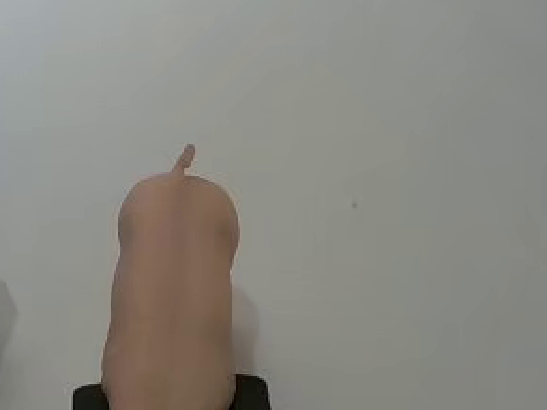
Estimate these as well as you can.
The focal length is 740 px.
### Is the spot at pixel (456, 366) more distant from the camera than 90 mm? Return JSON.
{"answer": true}

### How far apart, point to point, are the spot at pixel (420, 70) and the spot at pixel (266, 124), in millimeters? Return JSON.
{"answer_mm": 72}

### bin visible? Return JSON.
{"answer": false}

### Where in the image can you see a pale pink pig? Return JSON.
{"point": [171, 276]}

